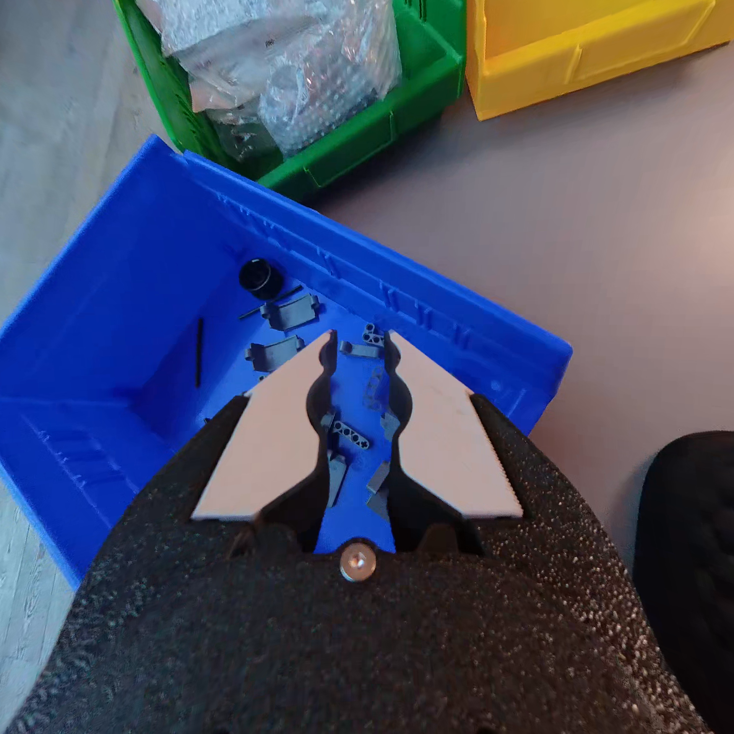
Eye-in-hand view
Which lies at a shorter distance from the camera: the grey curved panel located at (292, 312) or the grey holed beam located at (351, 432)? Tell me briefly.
Closer: the grey holed beam
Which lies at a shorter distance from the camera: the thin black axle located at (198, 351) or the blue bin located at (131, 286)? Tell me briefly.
Closer: the blue bin
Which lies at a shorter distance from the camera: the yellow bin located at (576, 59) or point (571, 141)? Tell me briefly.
Closer: the yellow bin located at (576, 59)
